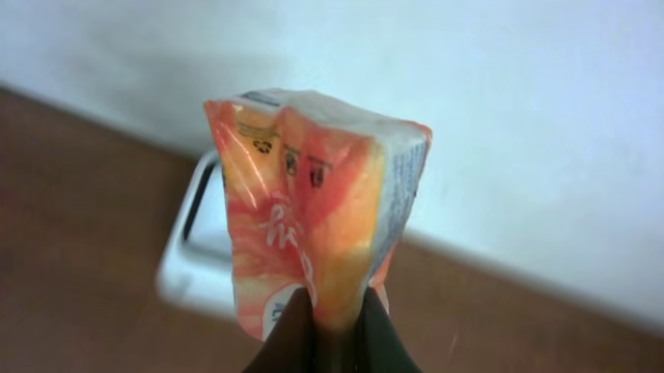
**Question:** Of the surface at [471, 58] and the surface at [414, 235], which has the smaller depth?
**Answer:** surface at [471, 58]

**Question:** How far do you reckon the surface at [439, 165] is from the surface at [471, 58], in centimeters?
**Answer:** 10.3

**Question:** The surface at [82, 323] closer than 60cm to the lens? True or false?
**Answer:** true

**Question:** Depth of the surface at [439, 165] from the viewer, in centimeters?
**Answer:** 28.2

**Question:** Find which of the surface at [479, 188] and the surface at [434, 264] lies farther from the camera.
**Answer:** surface at [434, 264]

